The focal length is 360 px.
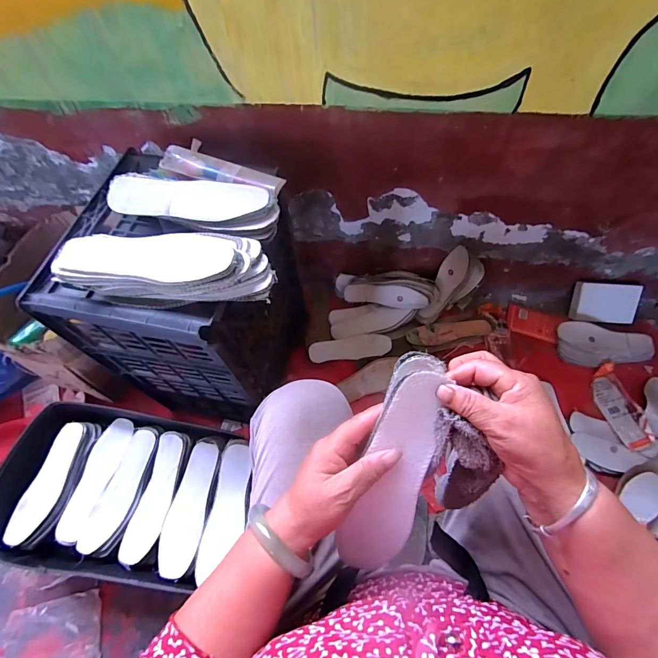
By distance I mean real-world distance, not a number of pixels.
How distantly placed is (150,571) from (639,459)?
101.9cm

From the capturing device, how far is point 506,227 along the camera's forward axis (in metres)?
0.842

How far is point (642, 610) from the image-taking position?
22.1 cm

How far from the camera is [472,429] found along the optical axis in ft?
0.898

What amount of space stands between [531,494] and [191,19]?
760 millimetres

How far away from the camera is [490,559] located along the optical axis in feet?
1.236

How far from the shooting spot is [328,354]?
0.933m

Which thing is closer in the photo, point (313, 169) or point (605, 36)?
point (605, 36)

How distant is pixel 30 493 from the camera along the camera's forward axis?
0.722 meters

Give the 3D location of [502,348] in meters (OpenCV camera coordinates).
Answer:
(0.455, 0.052, 0.920)

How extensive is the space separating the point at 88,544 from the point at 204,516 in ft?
0.709

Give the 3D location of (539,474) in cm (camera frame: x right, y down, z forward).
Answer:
(14.9, 10.3, 24.3)

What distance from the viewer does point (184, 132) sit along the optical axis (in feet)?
2.424

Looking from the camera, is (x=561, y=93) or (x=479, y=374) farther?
(x=561, y=93)

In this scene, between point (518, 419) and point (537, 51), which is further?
point (537, 51)

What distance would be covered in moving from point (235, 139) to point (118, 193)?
0.282m

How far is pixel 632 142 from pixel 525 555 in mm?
729

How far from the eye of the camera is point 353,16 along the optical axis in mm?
554

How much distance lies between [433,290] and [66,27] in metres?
0.841

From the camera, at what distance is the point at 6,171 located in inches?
34.56

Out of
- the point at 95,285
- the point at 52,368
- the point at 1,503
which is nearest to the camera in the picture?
the point at 95,285

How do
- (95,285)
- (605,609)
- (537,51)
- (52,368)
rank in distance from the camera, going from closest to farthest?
(605,609) → (95,285) → (537,51) → (52,368)

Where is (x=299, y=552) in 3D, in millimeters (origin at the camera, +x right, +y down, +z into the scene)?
(-23, 185, 291)
